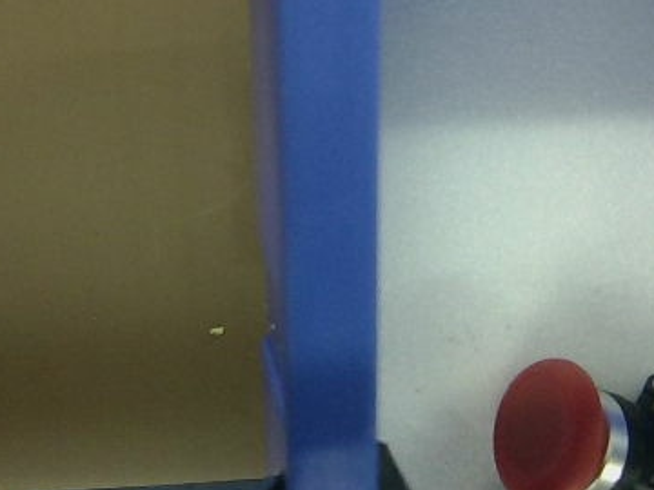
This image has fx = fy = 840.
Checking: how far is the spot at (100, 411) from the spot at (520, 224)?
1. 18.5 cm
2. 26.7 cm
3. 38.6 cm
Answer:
1
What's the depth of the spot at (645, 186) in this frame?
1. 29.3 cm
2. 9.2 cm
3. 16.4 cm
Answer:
1
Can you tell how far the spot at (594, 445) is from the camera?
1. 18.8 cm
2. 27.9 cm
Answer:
2
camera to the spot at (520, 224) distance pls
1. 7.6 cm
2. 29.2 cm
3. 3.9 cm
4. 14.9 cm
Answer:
2
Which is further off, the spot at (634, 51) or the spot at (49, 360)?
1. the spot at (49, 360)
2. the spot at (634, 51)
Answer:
1
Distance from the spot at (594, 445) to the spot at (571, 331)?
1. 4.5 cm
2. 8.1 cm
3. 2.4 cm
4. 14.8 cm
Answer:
1
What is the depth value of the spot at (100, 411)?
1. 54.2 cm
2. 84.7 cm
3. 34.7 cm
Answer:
3
